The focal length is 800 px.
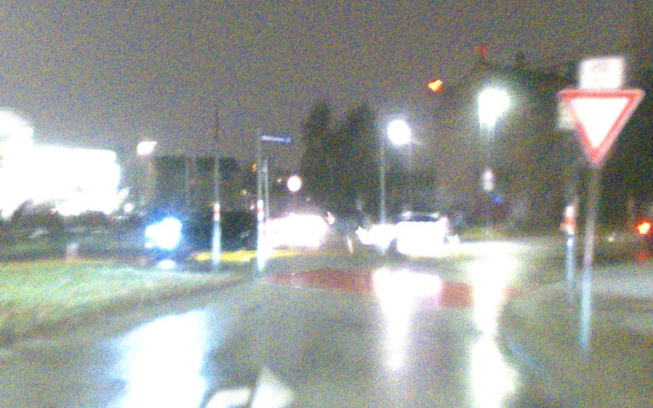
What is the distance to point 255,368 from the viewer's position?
26.3 ft

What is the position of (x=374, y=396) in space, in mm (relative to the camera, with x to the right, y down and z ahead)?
(413, 1591, 6970)

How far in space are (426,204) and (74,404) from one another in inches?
947

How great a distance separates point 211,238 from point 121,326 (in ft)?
41.2

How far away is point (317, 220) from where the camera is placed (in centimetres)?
6475

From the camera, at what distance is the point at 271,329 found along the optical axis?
10.6m

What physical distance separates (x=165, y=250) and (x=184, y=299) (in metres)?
14.8

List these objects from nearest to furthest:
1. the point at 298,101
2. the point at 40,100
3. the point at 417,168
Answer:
the point at 40,100
the point at 417,168
the point at 298,101

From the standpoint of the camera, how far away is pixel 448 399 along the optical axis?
678cm

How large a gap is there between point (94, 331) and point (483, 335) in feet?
16.6

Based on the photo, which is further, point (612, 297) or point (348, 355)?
point (612, 297)

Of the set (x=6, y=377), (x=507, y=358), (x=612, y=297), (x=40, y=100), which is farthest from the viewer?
(x=612, y=297)

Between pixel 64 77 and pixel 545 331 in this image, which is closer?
pixel 545 331

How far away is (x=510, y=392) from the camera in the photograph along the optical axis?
7.18 meters

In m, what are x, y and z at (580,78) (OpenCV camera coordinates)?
(2.76, -1.31, 8.91)

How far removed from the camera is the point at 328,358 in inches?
334

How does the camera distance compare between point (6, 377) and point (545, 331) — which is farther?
point (545, 331)

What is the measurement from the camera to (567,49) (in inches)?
349

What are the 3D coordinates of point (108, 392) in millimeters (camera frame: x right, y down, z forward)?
(-1889, 1555, 6833)

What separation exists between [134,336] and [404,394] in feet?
14.0

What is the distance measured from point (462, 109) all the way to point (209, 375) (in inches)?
2456

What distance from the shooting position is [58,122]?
12.6 meters

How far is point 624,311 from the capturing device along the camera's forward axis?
12159mm
